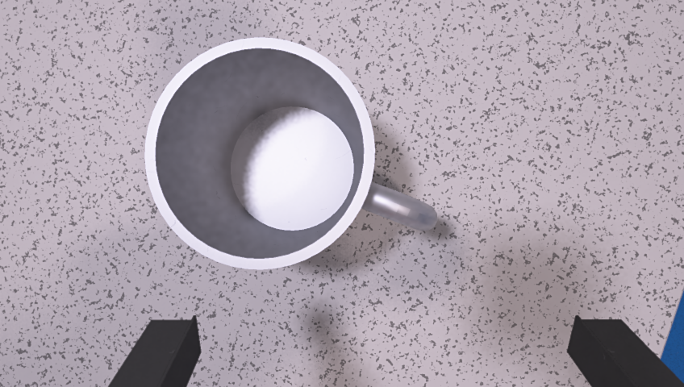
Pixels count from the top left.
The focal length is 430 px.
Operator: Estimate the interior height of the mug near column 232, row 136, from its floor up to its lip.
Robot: 62 mm.
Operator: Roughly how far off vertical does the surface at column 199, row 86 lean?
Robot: 1 deg.
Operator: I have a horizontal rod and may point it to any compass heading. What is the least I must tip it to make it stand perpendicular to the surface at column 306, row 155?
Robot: 90 deg.
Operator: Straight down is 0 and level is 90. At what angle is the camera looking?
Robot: 3 deg.
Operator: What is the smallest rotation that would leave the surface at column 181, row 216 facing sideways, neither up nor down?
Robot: 1 deg.
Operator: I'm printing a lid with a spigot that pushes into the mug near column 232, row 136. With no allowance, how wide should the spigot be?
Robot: 67 mm.
